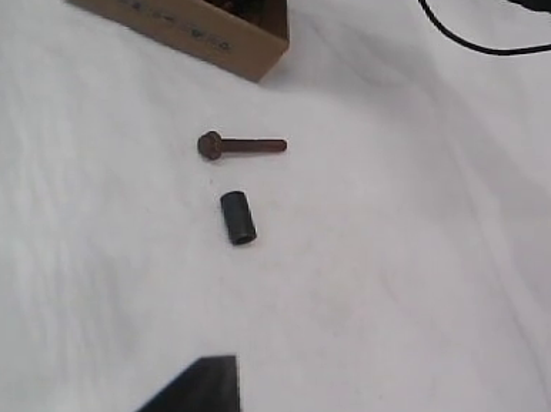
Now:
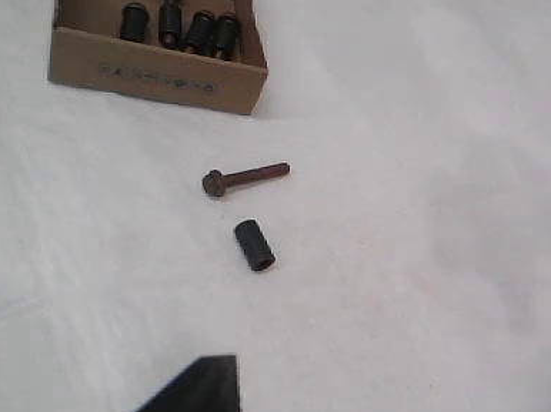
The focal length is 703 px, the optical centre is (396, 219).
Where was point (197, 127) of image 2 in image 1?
[203, 82]
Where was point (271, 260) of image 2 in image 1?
[253, 236]
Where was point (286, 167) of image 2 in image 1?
[283, 144]
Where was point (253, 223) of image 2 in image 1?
[241, 195]
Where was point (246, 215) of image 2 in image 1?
[235, 185]
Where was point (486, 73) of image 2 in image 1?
[489, 94]
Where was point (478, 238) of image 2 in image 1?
[453, 257]
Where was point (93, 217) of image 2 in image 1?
[81, 152]
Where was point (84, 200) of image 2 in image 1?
[75, 132]
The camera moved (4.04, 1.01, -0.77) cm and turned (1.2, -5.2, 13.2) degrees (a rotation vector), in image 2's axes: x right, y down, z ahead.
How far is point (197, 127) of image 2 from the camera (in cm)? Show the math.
In image 1: (203, 82)
Lens distortion: small
With the camera's turn undone = (203, 82) rotated by (-1.2, 5.2, -13.2) degrees = (246, 139)
Parallax in x = 246 - 197 = 49 px
Pixels from centre = 246 - 396 = -150 px
Depth = (focal length * move right - pixels from centre * move ahead) / parallax = (703 * 4.04 - (-150) * (-0.77)) / 49 = (2840.12 - 115.5) / 49 = 2724.62 / 49 = 55.6 cm
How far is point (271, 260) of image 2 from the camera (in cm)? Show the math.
In image 1: (253, 236)
Lens distortion: small
With the camera's turn undone = (253, 236) rotated by (-1.2, 5.2, -13.2) degrees = (327, 275)
Parallax in x = 327 - 271 = 56 px
Pixels from centre = 327 - 396 = -69 px
Depth = (focal length * move right - pixels from centre * move ahead) / parallax = (703 * 4.04 - (-69) * (-0.77)) / 56 = (2840.12 - 53.13) / 56 = 2786.99 / 56 = 49.8 cm
